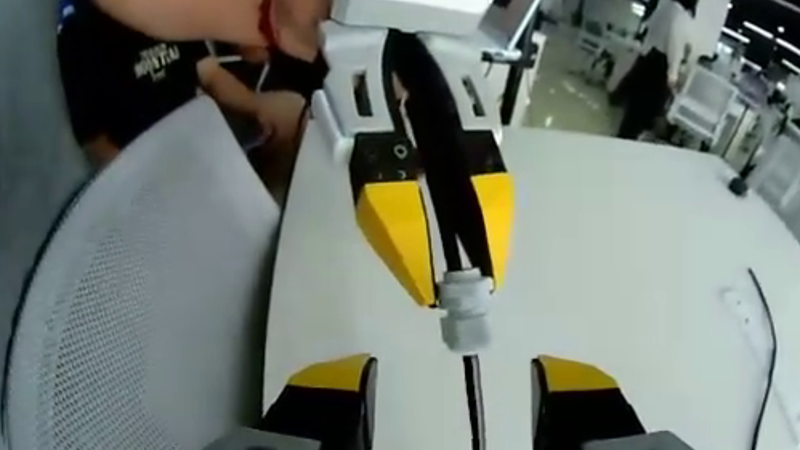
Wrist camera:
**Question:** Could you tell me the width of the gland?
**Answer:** 18 millimetres.

